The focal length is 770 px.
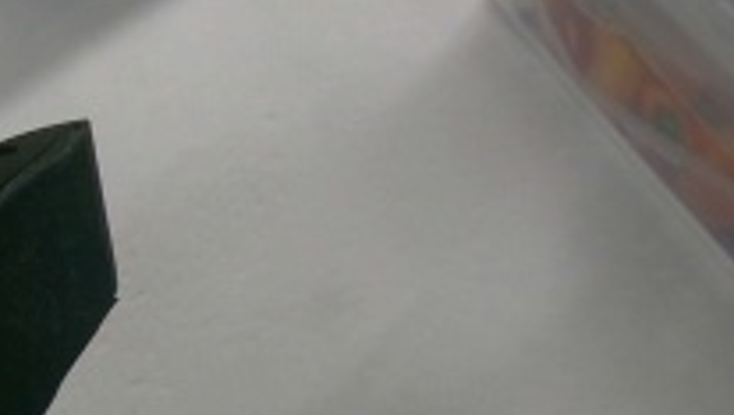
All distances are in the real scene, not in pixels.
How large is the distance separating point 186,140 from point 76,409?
6.2 centimetres

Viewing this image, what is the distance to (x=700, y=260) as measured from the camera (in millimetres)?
145

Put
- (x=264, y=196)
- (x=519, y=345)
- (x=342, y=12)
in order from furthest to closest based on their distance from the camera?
(x=342, y=12), (x=264, y=196), (x=519, y=345)

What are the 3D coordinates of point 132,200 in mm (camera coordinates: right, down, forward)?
(-50, -2, 166)

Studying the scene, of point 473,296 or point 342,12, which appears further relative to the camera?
point 342,12

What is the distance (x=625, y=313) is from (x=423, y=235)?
0.04m

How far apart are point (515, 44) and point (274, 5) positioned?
0.203 feet

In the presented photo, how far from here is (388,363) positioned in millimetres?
141

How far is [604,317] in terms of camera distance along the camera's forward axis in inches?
5.55

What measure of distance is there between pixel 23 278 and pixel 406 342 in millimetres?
78

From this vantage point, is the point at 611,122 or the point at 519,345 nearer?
the point at 519,345

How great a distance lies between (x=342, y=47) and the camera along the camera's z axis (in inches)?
7.27

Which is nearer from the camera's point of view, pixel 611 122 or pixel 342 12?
pixel 611 122

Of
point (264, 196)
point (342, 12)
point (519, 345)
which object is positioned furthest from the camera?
point (342, 12)

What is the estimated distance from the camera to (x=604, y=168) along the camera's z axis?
0.16 m

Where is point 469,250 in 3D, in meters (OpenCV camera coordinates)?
(0.020, 0.008, 0.151)

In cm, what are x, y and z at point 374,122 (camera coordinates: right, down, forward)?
(0.2, -1.9, 17.1)

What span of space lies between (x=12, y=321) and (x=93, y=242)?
0.02 meters

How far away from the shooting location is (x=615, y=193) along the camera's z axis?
15.5cm

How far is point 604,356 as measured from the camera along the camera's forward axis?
137 mm

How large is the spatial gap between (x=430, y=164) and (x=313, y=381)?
5.2 centimetres

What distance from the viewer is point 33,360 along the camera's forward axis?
82 mm

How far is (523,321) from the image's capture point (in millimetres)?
142
